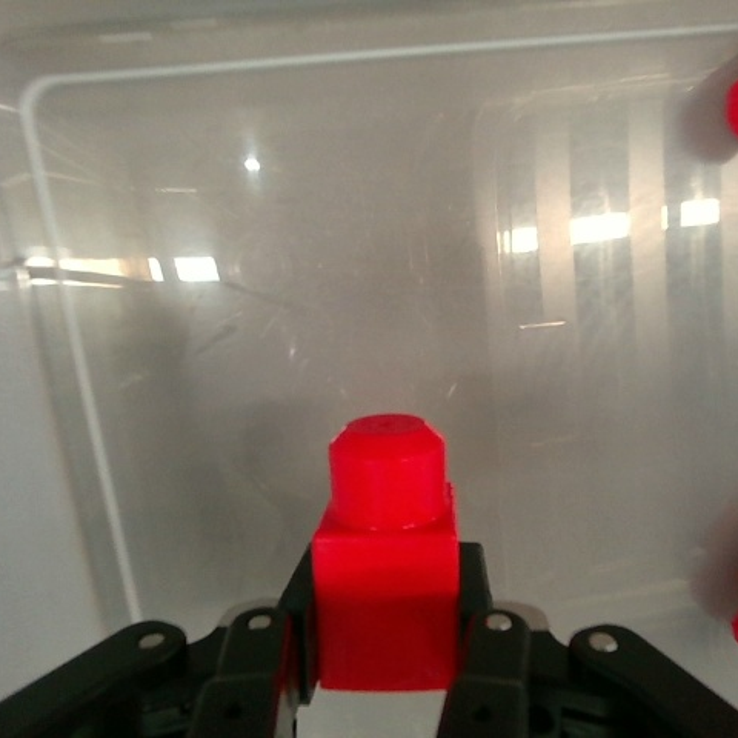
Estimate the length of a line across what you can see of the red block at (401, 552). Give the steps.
True size ≈ 3.2 cm
Endpoints: (308, 552), (458, 552)
Size in pixels = 458 - 308 = 150 px
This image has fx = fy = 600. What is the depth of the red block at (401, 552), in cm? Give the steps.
Depth = focal length * true size / size in pixels = 600 * 3.2 / 150 = 12.8 cm
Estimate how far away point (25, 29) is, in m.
0.182
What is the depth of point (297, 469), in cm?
21.2
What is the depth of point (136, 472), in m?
0.208
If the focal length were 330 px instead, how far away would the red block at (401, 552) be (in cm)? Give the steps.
Depth = focal length * true size / size in pixels = 330 * 3.2 / 150 = 7.0 cm
